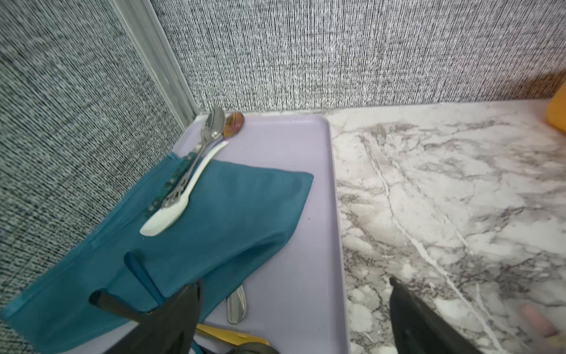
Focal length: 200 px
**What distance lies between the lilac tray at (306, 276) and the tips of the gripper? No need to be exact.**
12 cm in a straight line.

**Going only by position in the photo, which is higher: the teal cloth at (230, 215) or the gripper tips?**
In the photo, the teal cloth at (230, 215) appears higher than the gripper tips.

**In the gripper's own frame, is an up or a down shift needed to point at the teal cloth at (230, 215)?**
It's down in the gripper's frame.

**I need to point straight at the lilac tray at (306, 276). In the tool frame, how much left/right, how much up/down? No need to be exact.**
Go 2 cm right and 9 cm down.

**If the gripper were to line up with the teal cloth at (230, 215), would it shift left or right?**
Looks like left.

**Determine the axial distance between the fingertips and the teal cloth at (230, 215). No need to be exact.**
It's 14 cm.

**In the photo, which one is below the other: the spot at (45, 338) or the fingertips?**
The spot at (45, 338) appears below the fingertips in the photo.

